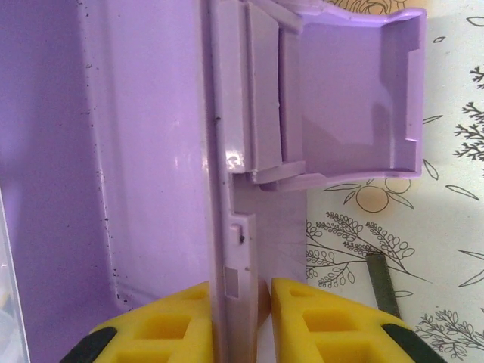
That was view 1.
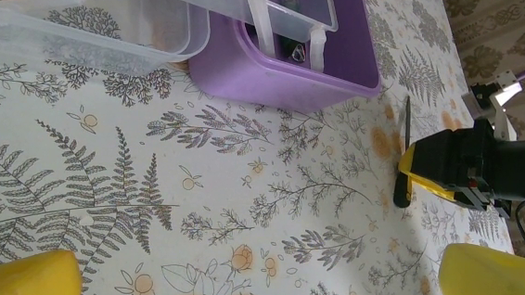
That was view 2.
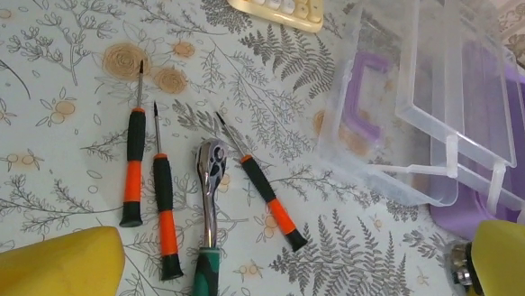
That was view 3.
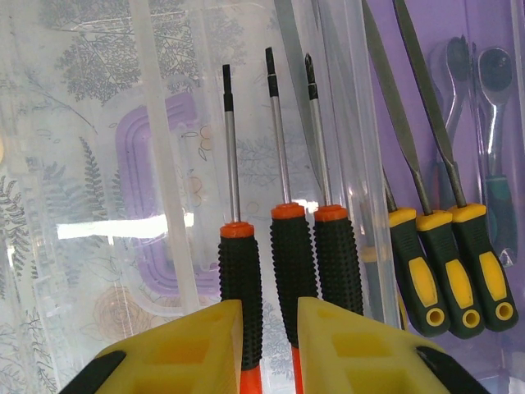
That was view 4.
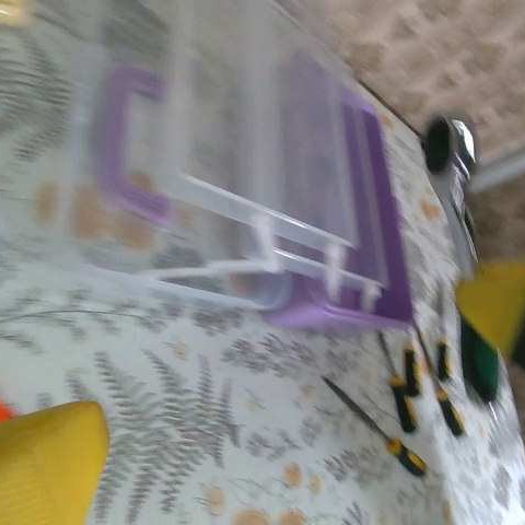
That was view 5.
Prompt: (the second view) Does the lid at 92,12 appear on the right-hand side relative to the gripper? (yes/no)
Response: no

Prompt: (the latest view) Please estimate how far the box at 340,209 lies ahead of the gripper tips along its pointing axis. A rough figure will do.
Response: 18 cm

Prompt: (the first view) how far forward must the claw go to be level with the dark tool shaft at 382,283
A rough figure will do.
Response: 2 cm

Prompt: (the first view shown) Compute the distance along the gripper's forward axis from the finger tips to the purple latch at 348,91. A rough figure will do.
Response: 4 cm

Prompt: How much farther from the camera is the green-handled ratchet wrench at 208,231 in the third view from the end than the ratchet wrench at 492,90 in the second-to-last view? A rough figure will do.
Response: 6 cm

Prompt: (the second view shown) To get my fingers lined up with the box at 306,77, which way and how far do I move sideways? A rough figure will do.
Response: right by 3 cm

